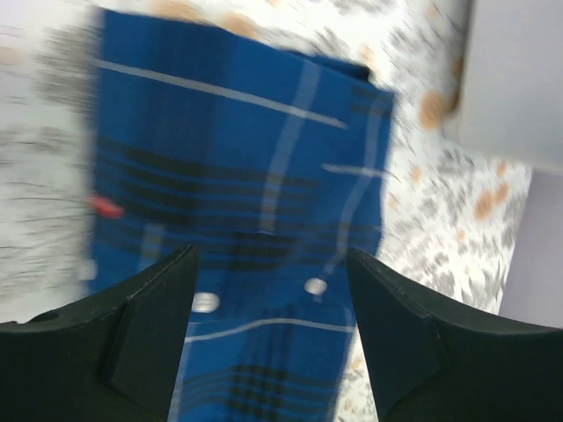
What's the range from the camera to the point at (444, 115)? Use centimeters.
About 36.6 centimeters.
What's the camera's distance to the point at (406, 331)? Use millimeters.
Estimated at 83 millimeters.
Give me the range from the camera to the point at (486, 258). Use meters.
The camera is 0.500 meters from the point at (486, 258).
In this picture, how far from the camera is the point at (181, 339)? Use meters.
0.127 meters from the camera.
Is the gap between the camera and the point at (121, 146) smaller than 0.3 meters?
yep
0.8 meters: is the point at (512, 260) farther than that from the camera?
nope
